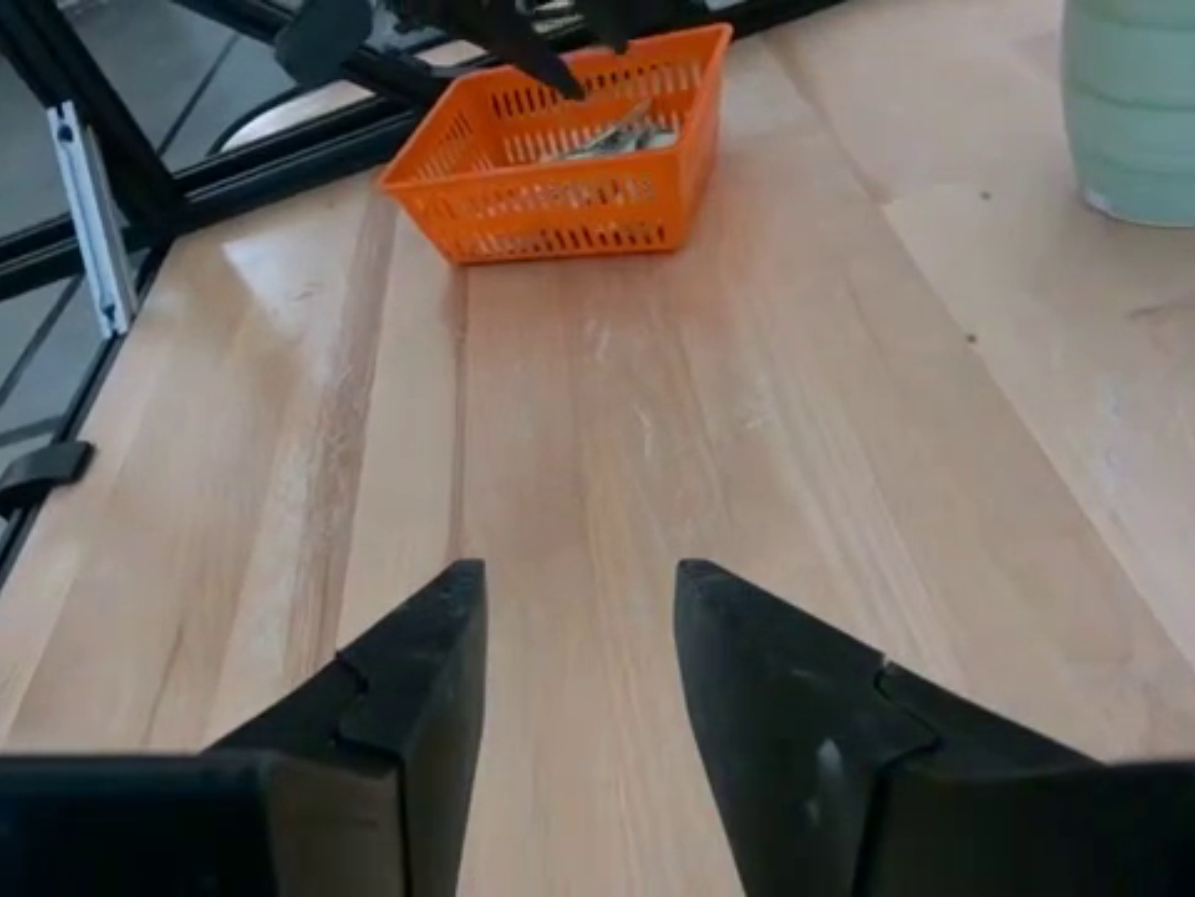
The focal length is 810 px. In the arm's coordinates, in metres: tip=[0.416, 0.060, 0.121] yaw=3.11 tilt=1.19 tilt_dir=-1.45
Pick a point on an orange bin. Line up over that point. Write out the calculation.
Orange bin: at (504, 208)
Spot straight below the gripper: (730, 889)
Offset right in the picture ~ -0.039 m
Offset up in the picture ~ 0.275 m
Picture right, in the arm's axes = (cos(yaw), sin(yaw)) = (cos(3.11), sin(3.11)) = (-1.000, 0.032)
Picture up, in the arm's axes = (-sin(yaw), cos(yaw)) = (-0.032, -1.000)
Move = offset right * picture right + offset up * picture up = -0.039 * (-1.000, 0.032) + 0.275 * (-0.032, -1.000) = (0.030, -0.276) m
New position = tip + move = (0.416, 0.060) + (0.030, -0.276) = (0.446, -0.216) m
Length of the move = sqrt(0.030**2 + (-0.276)**2) = 0.278 m
Lined up to begin with (within 0.02 m)? 0.278 >= 0.02, so no
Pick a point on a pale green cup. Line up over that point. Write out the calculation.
Pale green cup: at (1173, 63)
Spot straight below the gripper: (730, 889)
Offset right in the picture ~ 0.177 m
Offset up in the picture ~ 0.183 m
Picture right, in the arm's axes = (cos(yaw), sin(yaw)) = (cos(3.11), sin(3.11)) = (-1.000, 0.032)
Picture up, in the arm's axes = (-sin(yaw), cos(yaw)) = (-0.032, -1.000)
Move = offset right * picture right + offset up * picture up = 0.177 * (-1.000, 0.032) + 0.183 * (-0.032, -1.000) = (-0.183, -0.177) m
New position = tip + move = (0.416, 0.060) + (-0.183, -0.177) = (0.233, -0.117) m
Length of the move = sqrt((-0.183)**2 + (-0.177)**2) = 0.255 m
Lined up to begin with (within 0.02 m)? 0.255 >= 0.02, so no
